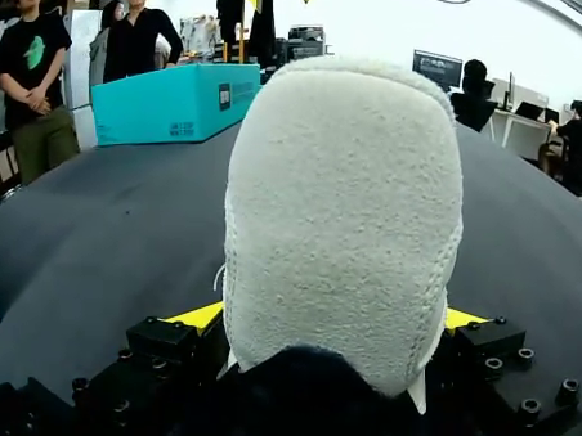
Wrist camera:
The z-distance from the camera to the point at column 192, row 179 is 0.309 m.
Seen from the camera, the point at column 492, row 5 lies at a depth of 1.804 m.
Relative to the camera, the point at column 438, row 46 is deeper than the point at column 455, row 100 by 0.764 m.
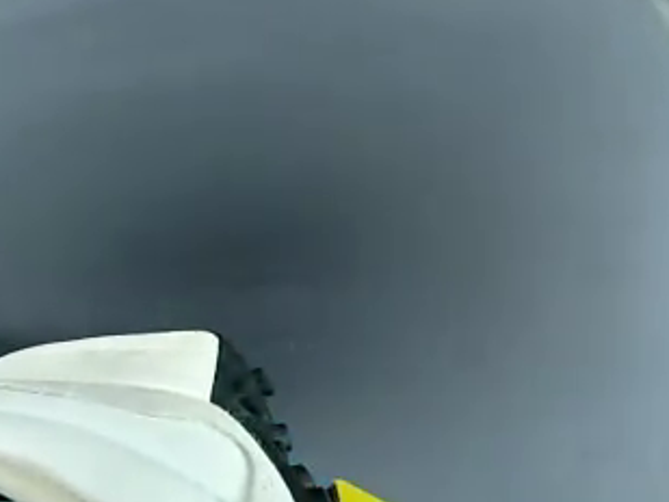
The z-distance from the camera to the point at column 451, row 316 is 0.263 m.
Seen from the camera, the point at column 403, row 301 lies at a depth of 0.258 m.
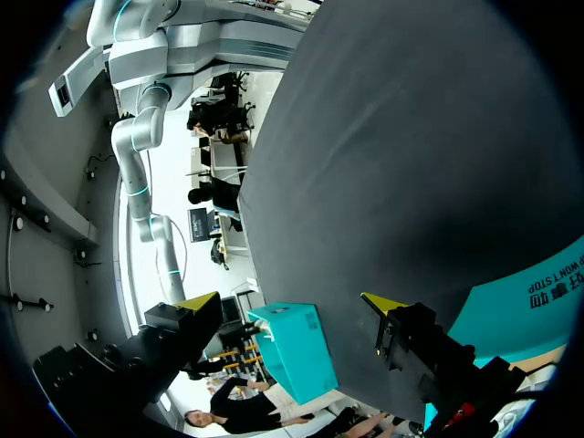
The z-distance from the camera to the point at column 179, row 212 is 3.026 m.
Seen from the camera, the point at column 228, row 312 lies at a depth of 2.454 m.
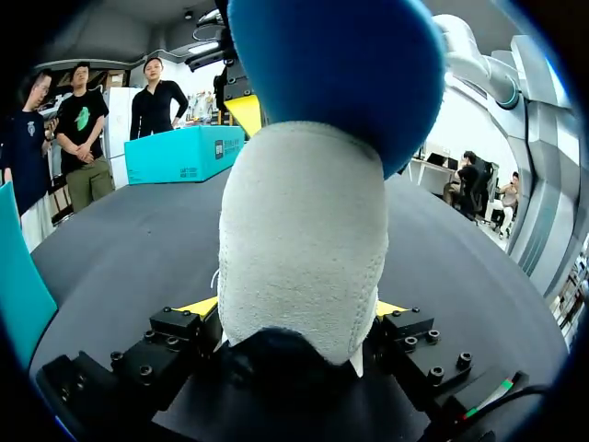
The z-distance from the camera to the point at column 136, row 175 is 0.426 m.
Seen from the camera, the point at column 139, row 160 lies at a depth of 0.406 m.
